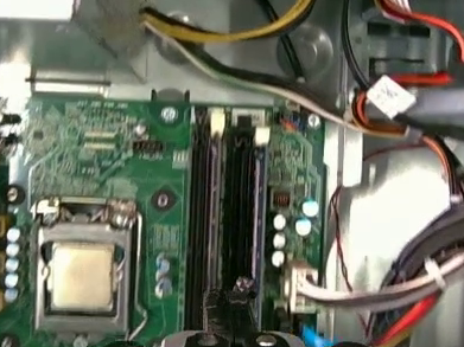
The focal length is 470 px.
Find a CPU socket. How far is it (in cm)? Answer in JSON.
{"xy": [86, 254], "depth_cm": 22.9}
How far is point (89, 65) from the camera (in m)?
0.17
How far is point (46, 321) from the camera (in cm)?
23.0
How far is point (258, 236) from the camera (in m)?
0.22
